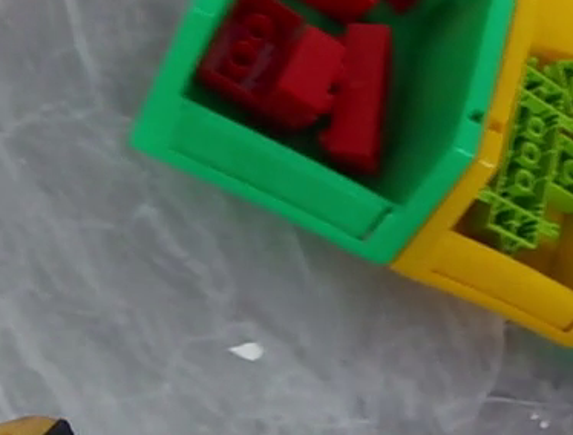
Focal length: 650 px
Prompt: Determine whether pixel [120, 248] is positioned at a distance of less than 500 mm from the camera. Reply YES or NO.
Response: YES.

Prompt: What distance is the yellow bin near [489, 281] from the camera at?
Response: About 28 cm from the camera.

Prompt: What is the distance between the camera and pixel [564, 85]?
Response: That's 33 cm.

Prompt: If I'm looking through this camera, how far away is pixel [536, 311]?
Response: Its depth is about 29 cm.

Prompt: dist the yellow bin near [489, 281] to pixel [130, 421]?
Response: Straight line: 17 cm.

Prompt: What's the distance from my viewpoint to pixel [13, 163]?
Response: Pixel [13, 163] sits about 26 cm away.

